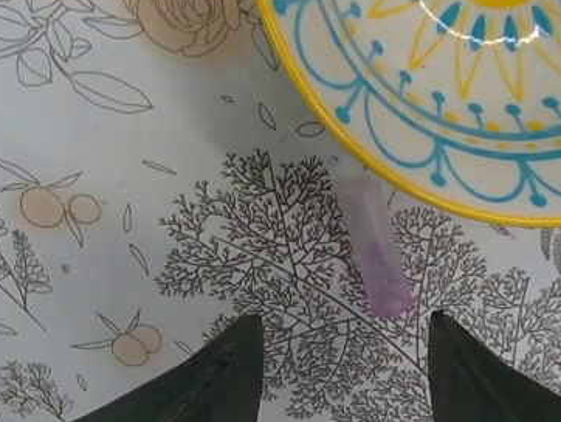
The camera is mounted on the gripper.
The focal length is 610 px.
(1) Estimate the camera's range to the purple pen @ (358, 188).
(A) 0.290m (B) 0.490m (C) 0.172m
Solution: (C)
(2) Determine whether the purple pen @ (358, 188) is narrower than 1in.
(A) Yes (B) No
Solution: (A)
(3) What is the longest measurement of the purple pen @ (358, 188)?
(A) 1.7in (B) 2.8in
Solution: (A)
